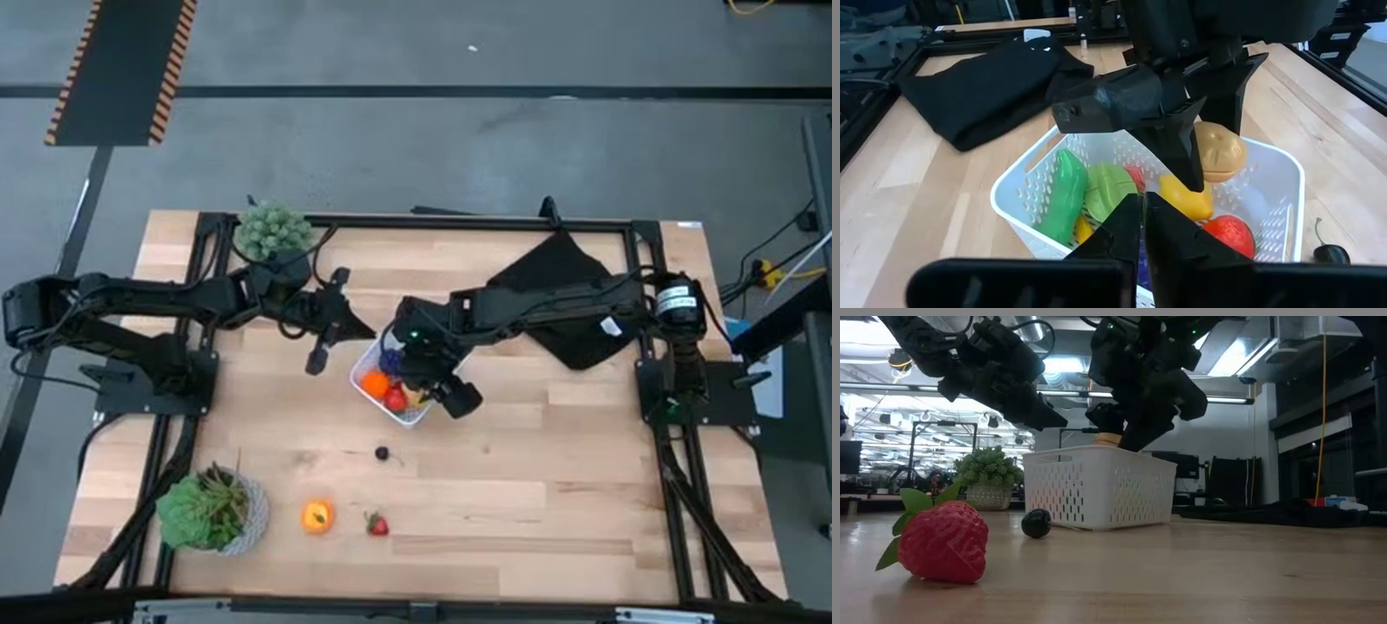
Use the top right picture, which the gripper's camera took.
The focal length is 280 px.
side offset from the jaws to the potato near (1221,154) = Right 5.8 cm
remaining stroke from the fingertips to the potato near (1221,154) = 7.3 cm
